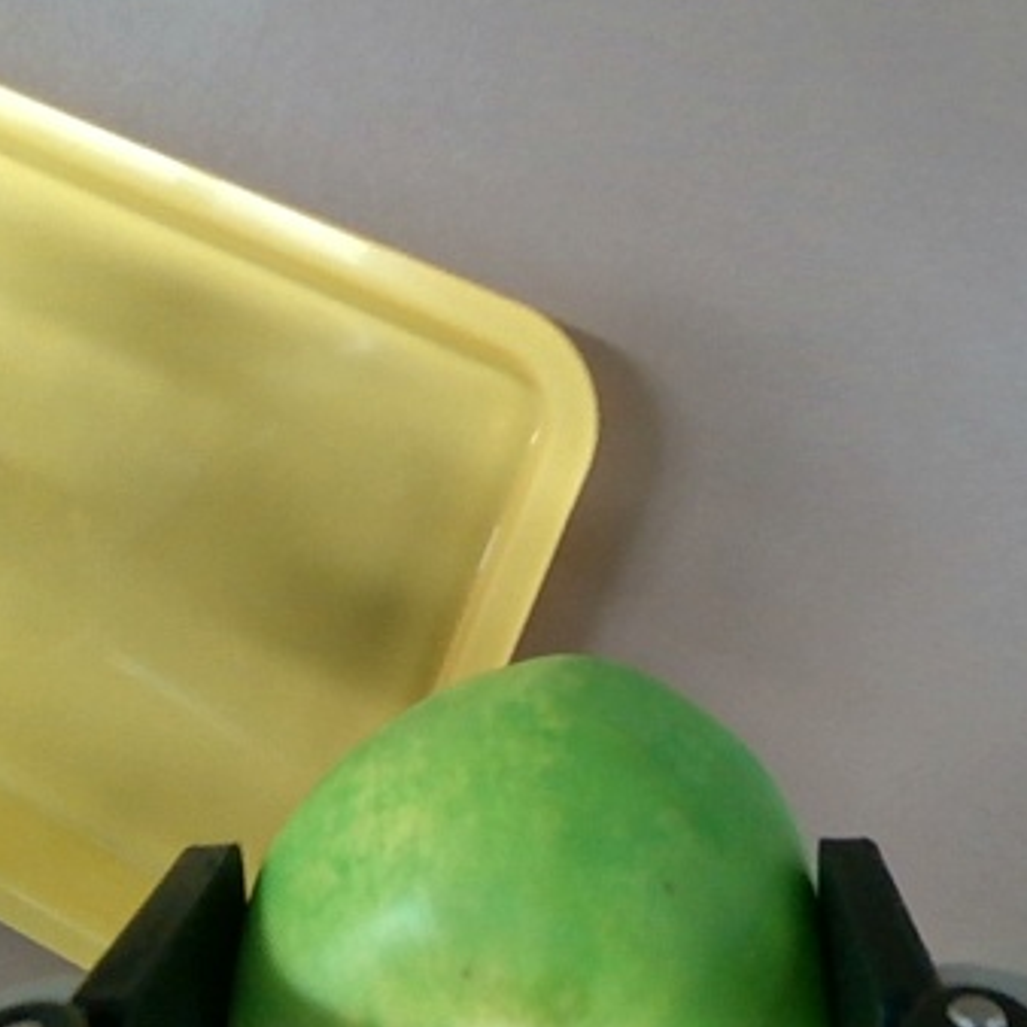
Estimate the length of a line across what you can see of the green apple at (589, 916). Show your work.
Real span ≈ 6.7 cm
Edges: (250, 916), (812, 916)
Apparent span = 812 - 250 = 562 px
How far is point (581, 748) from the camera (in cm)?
13.8
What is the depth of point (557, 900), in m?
0.13
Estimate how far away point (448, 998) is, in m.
0.12
